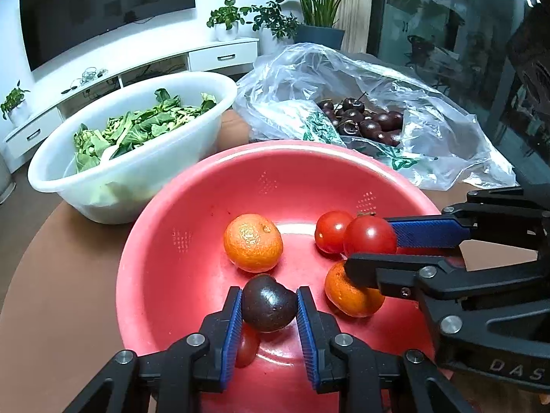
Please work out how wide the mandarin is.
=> 3.9 centimetres
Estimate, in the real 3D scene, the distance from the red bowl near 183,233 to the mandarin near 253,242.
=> 4.5 centimetres
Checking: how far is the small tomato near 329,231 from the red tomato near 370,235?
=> 4.3 centimetres
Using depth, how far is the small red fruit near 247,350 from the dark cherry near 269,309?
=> 3.8 centimetres
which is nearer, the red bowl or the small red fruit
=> the small red fruit
